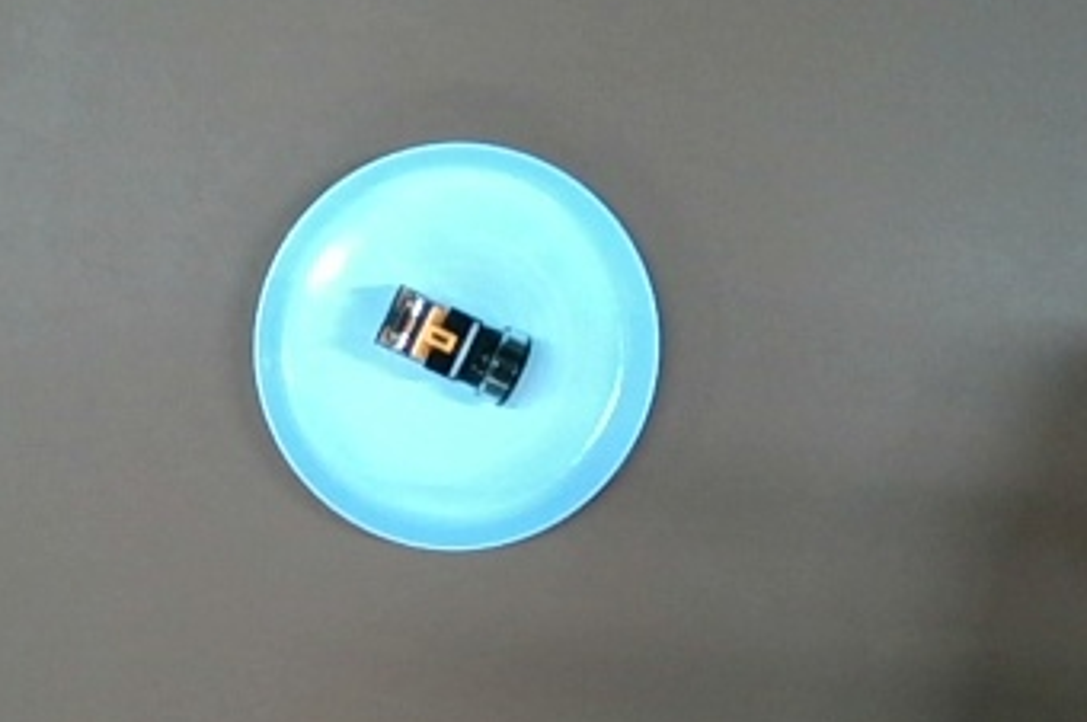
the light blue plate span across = 184 mm.
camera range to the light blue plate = 591 mm.
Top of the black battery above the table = 38 mm.
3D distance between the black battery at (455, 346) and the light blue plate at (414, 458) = 66 mm.
